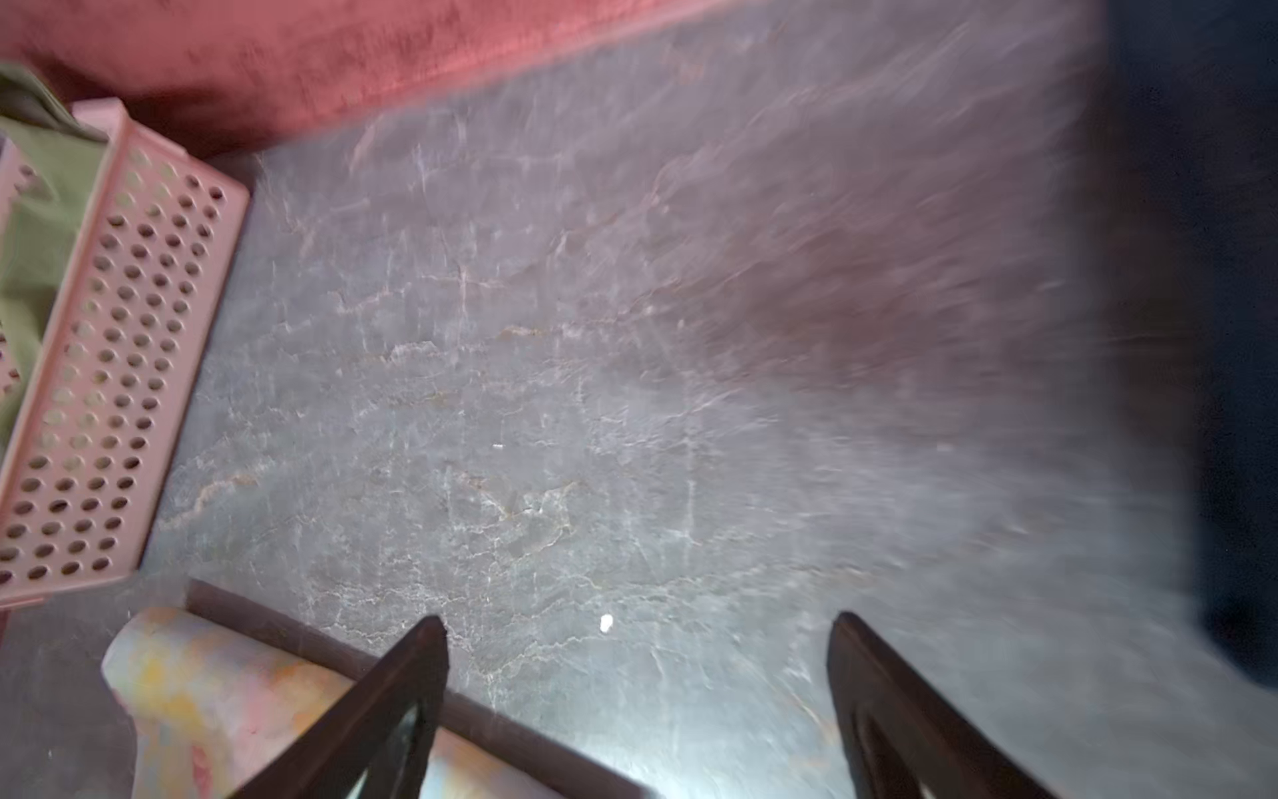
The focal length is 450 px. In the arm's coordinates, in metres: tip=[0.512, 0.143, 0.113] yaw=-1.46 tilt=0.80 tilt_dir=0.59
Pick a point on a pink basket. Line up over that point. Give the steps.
Pink basket: pixel (125, 347)
Going straight down, the gripper lands at: (730, 573)
Offset right in the picture ≈ -0.424 m
Offset up in the picture ≈ 0.131 m
Picture right, in the arm's axes = (cos(yaw), sin(yaw)) = (cos(-1.46), sin(-1.46)) = (0.111, -0.994)
Picture up, in the arm's axes = (-sin(yaw), cos(yaw)) = (0.994, 0.111)
Move = offset right × picture right + offset up × picture up = -0.424 × (0.111, -0.994) + 0.131 × (0.994, 0.111) = (0.083, 0.436) m
Goal = tip + move = (0.512, 0.143) + (0.083, 0.436) = (0.595, 0.579) m
Length of the move = √(0.083² + 0.436²) = 0.444 m
Lined up already (within 0.02 m)? 0.444 ≥ 0.02, so no
